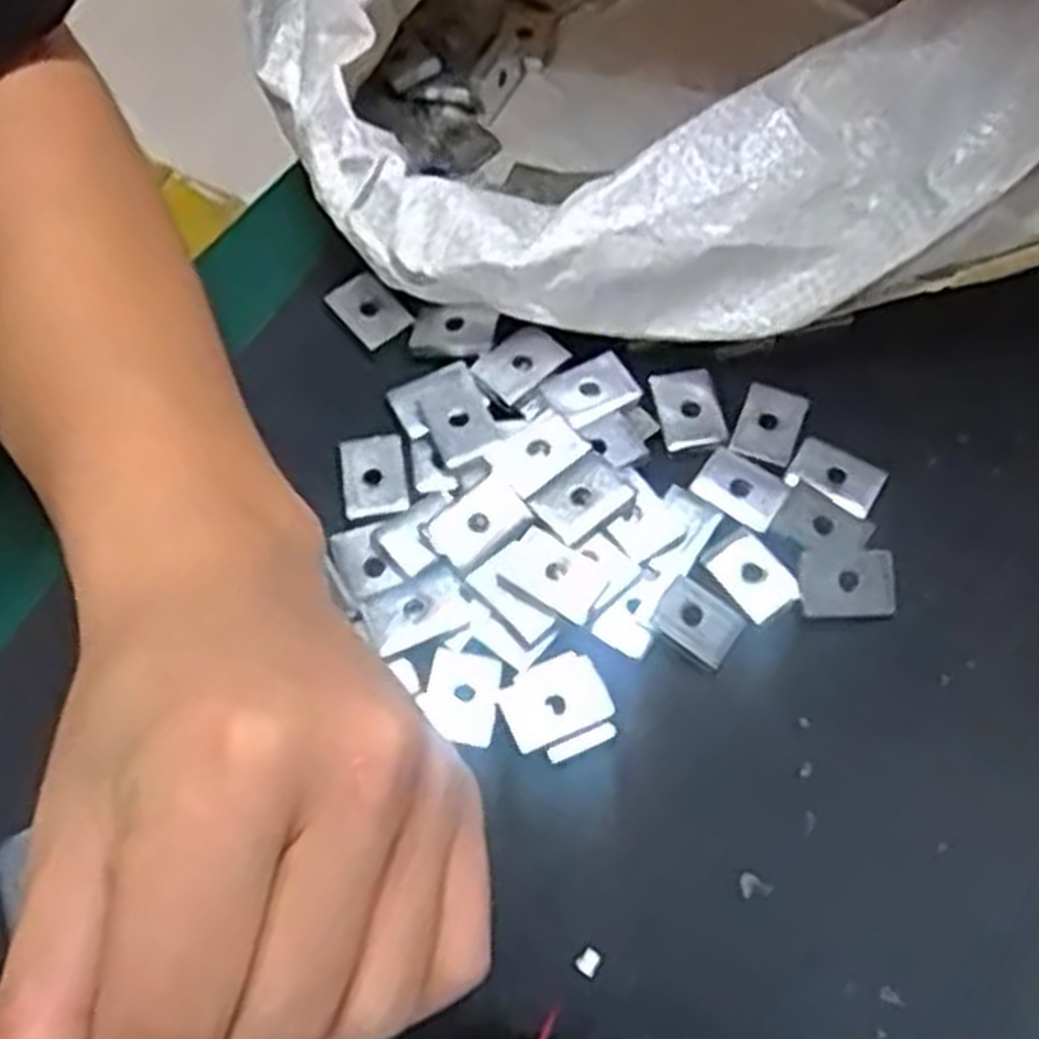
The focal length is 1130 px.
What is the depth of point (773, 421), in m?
0.360
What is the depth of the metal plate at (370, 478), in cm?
35.1
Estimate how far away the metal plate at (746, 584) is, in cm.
33.8
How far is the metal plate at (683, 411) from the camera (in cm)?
36.6
